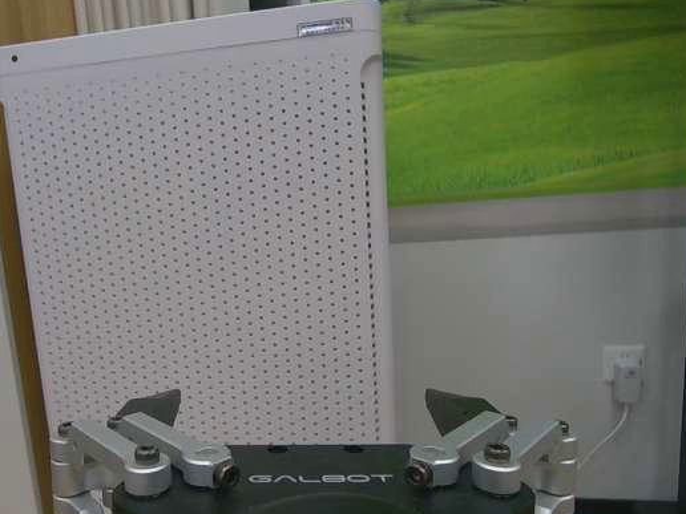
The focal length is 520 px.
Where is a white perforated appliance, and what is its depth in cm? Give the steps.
Pixel: (200, 158)
Opposite edges: (21, 233), (386, 219)
Span in the image = sqrt((386 - 21)^2 + (233 - 219)^2) = 365 px
Real span: about 53.7 cm
Depth = focal length * real span / span in the image = 520 * 53.7 / 365 = 76.5 cm
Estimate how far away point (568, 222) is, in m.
1.117
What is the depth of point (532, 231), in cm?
113.4
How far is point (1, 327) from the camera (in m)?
0.842
